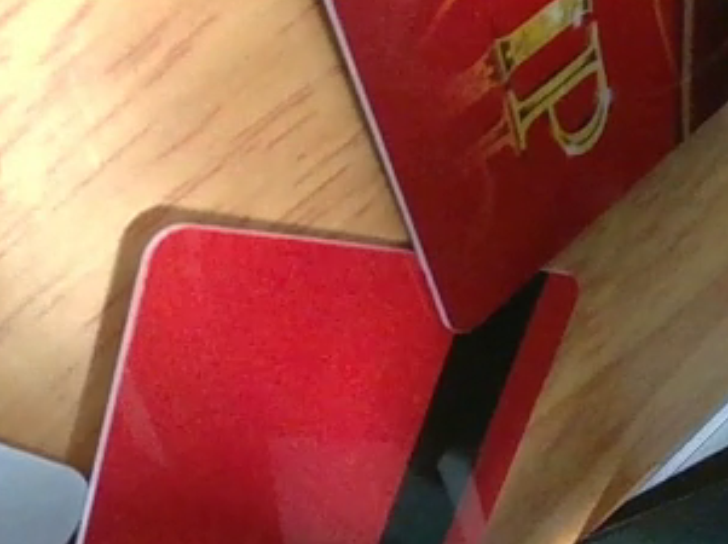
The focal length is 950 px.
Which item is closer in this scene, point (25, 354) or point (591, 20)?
point (25, 354)

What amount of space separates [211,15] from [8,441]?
3.3 cm

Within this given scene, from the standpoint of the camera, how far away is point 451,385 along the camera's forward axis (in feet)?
0.313

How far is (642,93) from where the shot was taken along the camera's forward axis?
0.313 feet

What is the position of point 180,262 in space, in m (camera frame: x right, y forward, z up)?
(-0.014, 0.070, 0.001)

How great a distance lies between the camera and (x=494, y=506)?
0.358ft

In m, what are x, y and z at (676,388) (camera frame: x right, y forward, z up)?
(0.041, 0.126, -0.016)

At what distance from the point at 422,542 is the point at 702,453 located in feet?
0.191

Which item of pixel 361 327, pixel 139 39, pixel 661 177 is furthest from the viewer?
pixel 661 177

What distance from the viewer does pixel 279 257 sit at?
2.98 inches

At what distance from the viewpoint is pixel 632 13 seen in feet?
0.294

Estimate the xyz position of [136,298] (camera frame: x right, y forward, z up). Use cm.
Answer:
(-1.7, 6.9, -0.2)

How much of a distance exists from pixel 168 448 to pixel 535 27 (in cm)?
4.6

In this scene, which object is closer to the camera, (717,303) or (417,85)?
(417,85)

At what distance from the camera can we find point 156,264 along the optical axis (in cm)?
6.8

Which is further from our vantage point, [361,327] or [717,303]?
[717,303]

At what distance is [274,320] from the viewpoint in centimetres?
7.8

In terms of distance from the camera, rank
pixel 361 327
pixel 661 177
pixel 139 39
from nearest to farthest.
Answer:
pixel 139 39
pixel 361 327
pixel 661 177

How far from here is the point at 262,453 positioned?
8.2cm

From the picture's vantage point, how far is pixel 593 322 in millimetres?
108

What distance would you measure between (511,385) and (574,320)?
0.011 metres

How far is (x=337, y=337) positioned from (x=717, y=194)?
0.181ft

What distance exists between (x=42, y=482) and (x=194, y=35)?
34mm
